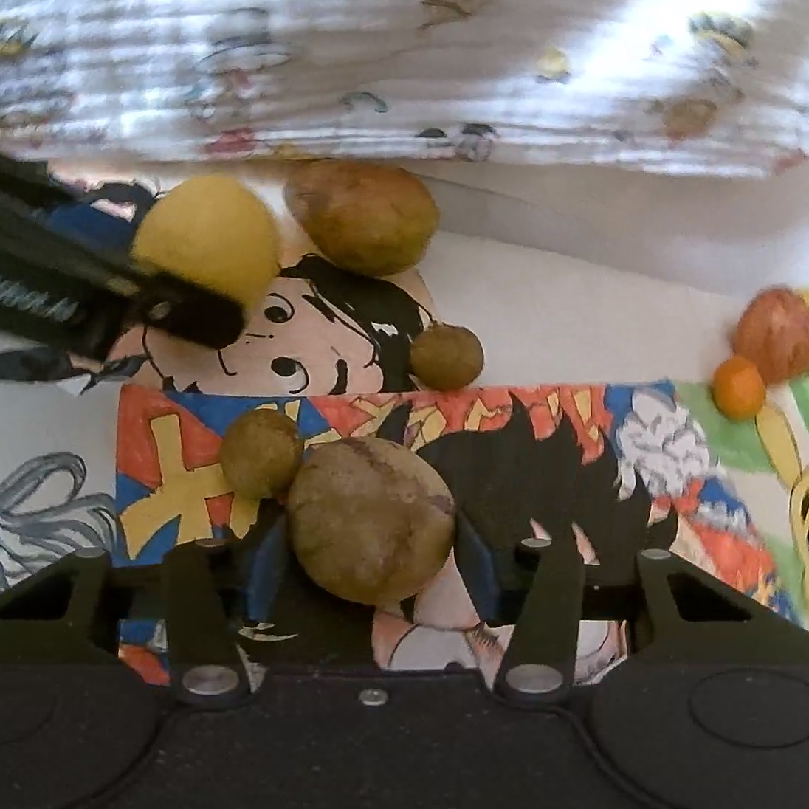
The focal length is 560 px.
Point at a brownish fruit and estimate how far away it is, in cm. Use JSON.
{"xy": [368, 506], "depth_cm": 12.7}
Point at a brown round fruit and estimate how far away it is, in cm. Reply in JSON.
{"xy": [262, 446], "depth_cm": 16.5}
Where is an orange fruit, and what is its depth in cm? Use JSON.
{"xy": [737, 387], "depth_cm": 25.8}
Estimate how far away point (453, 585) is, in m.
0.175
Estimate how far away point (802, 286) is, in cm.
33.5
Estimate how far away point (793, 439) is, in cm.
27.6
